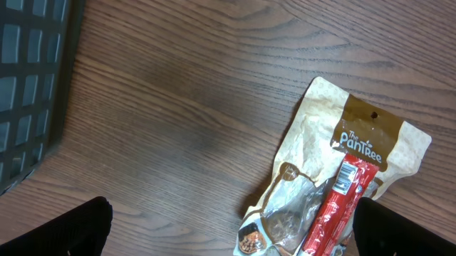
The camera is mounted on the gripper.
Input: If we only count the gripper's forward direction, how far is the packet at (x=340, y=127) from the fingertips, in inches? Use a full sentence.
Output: Measured along the approach axis, the fingertips are short of the packet at (x=340, y=127) by 6.0 in.
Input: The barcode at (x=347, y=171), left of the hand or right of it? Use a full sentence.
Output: Measured against the claw, the barcode at (x=347, y=171) lies right.
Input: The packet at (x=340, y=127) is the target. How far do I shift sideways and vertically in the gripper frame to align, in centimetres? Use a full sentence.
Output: Aligning the claw with the packet at (x=340, y=127) in the gripper frame takes 12.1 cm to the right and 3.6 cm down.
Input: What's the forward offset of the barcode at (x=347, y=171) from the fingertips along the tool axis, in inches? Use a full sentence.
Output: The forward offset of the barcode at (x=347, y=171) from the gripper's fingertips along the approach axis is 5.2 in.
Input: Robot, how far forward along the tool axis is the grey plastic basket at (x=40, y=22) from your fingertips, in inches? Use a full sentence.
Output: The along-axis distance from the fingertips to the grey plastic basket at (x=40, y=22) works out to 5.0 in.
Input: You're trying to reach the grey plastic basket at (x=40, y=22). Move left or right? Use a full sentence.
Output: To grasp the grey plastic basket at (x=40, y=22), the jaws have to slide left.
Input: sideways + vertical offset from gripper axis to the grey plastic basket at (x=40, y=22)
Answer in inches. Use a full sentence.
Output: The sideways and vertical offset from the gripper's axis to the grey plastic basket at (x=40, y=22) is 5.8 in to the left and 2.7 in up.
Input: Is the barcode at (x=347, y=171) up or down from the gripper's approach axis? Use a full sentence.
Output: To aim directly at the barcode at (x=347, y=171), the end effector must shift, in its own frame, down.
